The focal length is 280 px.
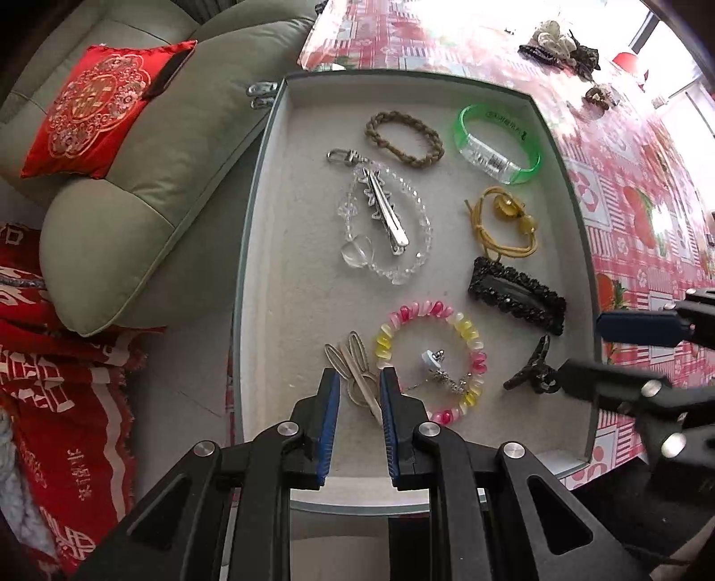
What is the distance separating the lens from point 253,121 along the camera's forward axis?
1.265ft

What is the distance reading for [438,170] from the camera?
17.0 cm

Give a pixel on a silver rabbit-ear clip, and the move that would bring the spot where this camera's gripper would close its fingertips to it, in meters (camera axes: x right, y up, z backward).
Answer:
[355,371], offset (-0.002, -0.002, -0.020)

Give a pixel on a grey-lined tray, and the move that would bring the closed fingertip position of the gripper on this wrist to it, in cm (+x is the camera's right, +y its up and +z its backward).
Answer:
(286,250), offset (-4.5, 6.8, -3.4)

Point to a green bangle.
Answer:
[498,143]

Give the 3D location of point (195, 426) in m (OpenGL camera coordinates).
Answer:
(-0.518, -0.380, -0.696)

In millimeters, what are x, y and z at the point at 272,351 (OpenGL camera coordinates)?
(-52, -27, -154)

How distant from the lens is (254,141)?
42.8 centimetres

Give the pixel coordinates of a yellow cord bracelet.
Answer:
[501, 224]

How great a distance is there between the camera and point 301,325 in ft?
0.517

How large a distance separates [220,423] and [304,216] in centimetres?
77.6

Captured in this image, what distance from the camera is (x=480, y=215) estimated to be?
161 mm

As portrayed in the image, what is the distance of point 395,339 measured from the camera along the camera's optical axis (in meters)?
0.153

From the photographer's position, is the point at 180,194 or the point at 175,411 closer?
the point at 180,194

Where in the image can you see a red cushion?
[98, 107]

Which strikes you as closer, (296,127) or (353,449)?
(353,449)

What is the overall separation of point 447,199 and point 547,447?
0.616ft

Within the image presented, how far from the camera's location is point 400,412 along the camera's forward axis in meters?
0.090

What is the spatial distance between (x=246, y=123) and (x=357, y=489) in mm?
527

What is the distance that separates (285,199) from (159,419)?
94.1 centimetres

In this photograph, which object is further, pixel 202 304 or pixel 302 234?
pixel 202 304

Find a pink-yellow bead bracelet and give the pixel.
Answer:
(431,362)

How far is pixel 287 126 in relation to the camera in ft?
0.567
